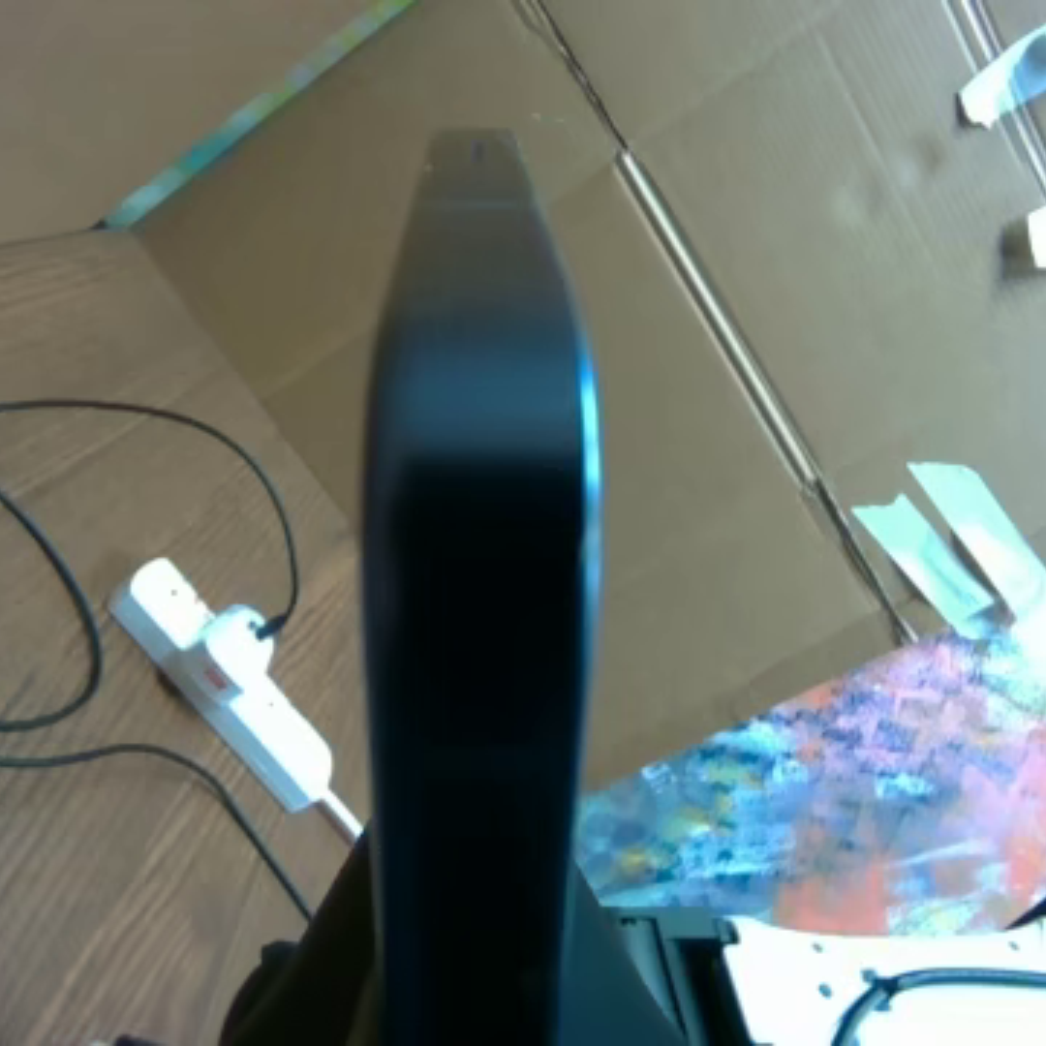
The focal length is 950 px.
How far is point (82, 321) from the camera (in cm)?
78.5
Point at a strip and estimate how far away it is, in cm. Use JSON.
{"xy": [277, 742], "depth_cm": 66.8}
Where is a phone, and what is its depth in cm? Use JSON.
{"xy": [483, 553], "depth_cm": 4.8}
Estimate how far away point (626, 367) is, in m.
0.94
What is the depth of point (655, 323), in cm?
92.6
